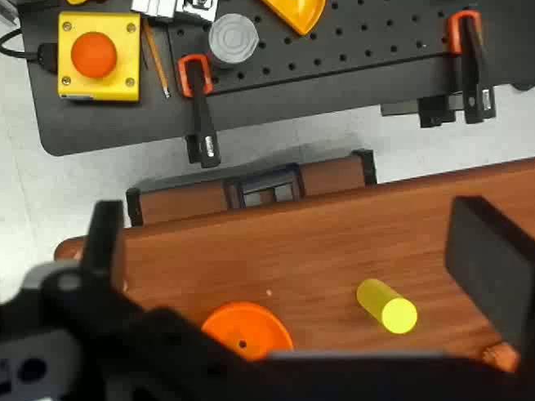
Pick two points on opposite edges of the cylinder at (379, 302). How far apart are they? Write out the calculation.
Actual size ~ 6.2 cm
Endpoints: (358, 287), (414, 327)
Size in pixels = sqrt((414 - 358)**2 + (327 - 287)**2) = 69 px
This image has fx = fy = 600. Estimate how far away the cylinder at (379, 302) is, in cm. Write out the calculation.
Depth = focal length * actual size / size in pixels = 600 * 6.2 / 69 = 53.9 cm
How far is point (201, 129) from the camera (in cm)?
56.3
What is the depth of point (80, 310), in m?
0.11
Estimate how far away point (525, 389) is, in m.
0.08
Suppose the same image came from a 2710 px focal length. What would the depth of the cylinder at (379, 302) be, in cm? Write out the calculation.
Depth = focal length * actual size / size in pixels = 2710 * 6.2 / 69 = 243.5 cm
